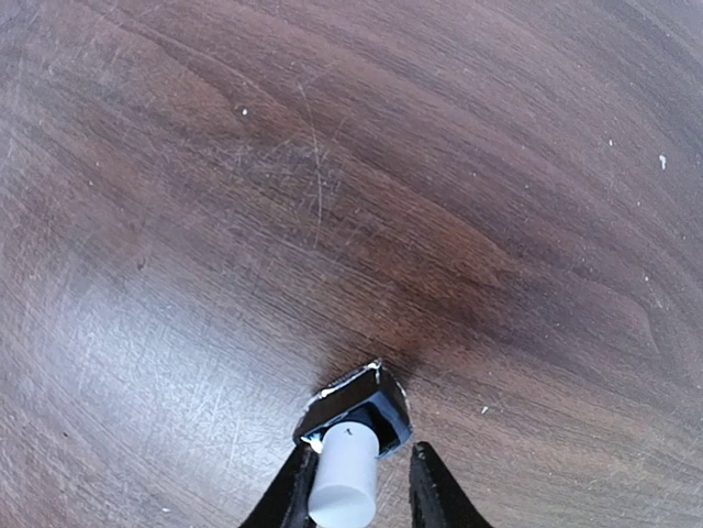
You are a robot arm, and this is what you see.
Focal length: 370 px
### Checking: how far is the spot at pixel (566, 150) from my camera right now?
5.0 inches

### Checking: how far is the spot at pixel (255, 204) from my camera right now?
5.2 inches

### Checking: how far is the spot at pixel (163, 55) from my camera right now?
5.1 inches

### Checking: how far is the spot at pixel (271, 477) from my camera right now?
5.5 inches

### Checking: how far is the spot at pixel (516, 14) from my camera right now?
4.9 inches

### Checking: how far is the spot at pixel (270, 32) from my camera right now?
5.1 inches

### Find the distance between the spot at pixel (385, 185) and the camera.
5.1 inches

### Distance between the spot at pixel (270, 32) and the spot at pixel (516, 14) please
4.1 inches

